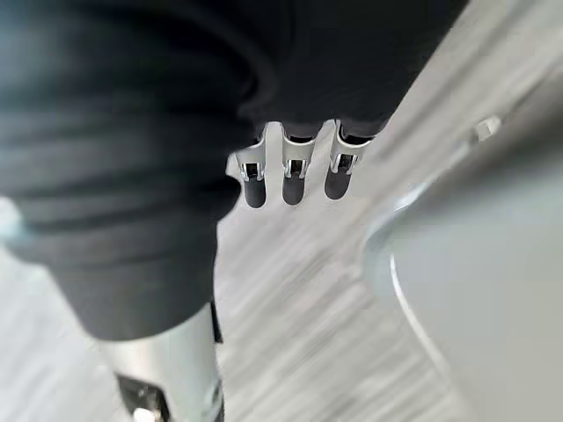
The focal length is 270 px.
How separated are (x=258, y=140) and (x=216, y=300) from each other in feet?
2.072

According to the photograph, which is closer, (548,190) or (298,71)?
(298,71)

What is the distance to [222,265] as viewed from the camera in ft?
2.226

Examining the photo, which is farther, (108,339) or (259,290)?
(259,290)

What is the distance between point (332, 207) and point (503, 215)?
37.6 centimetres

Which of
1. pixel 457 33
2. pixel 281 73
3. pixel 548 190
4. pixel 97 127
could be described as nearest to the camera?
pixel 97 127

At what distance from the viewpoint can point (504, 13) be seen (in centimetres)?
47.0

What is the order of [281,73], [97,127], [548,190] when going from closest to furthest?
[97,127], [281,73], [548,190]

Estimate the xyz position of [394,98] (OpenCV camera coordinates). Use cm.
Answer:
(3.8, -4.0, 8.5)

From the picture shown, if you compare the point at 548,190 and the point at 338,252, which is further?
the point at 338,252

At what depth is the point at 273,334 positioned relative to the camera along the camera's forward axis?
24.51 inches

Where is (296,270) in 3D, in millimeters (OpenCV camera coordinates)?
(50, 110, 603)

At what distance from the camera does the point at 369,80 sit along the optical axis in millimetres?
75

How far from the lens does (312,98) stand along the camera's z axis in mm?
79

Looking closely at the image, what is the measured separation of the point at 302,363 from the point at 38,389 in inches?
41.66

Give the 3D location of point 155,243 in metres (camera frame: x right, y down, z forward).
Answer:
(-0.025, 0.004, 0.055)

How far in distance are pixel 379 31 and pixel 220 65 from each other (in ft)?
0.125

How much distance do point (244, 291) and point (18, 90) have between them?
0.644 meters

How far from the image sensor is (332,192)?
17.9cm

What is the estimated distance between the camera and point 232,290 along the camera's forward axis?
0.665 m

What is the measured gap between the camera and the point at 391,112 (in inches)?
3.73

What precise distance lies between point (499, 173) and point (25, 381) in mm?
1537

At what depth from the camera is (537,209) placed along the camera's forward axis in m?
0.188
